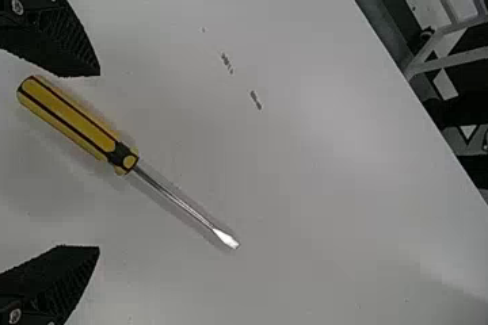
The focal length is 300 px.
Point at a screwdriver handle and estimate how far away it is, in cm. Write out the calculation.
Position in the image: (42, 98)
Edge pixels: (69, 137), (87, 111)
Span in pixels = sqrt((87 - 69)^2 + (137 - 111)^2) = 32 px
True span: about 1.9 cm
Distance from the camera = focal length * true span / span in pixels = 300 * 1.9 / 32 = 17.8 cm
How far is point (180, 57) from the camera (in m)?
0.211
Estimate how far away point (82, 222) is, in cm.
19.4
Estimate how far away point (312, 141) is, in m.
0.256
